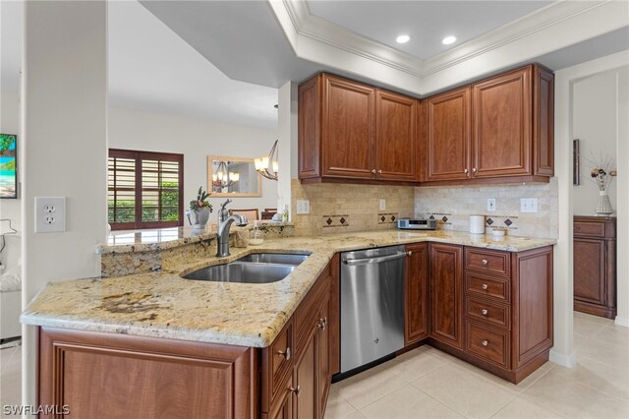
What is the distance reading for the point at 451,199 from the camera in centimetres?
309

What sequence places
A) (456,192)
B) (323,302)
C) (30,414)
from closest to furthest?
(30,414), (323,302), (456,192)

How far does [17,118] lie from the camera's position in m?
4.17

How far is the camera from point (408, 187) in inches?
134

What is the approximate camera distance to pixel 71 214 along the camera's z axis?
3.84 feet

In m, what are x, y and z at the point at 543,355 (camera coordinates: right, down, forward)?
(1.74, 1.10, 2.31)

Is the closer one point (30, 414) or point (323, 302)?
point (30, 414)

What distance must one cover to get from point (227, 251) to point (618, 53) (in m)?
2.93

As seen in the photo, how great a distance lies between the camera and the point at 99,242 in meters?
1.24

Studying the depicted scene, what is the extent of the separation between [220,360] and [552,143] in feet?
9.10

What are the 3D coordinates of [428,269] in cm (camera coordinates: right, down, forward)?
(95, 50, 254)

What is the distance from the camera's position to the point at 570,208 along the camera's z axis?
2344 mm

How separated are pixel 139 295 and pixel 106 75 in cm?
89

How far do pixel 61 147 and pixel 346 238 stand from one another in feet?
6.20

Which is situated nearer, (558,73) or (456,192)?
(558,73)

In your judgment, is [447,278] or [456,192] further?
[456,192]

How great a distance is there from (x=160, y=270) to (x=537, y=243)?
2458 mm

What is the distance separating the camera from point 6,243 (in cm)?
303

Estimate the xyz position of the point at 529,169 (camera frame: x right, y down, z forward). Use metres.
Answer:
(1.58, -0.29, 2.25)

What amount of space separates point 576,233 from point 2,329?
5720mm

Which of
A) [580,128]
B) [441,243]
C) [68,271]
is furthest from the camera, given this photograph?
[580,128]

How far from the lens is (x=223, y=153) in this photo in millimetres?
5785

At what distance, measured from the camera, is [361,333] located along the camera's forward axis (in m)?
2.17
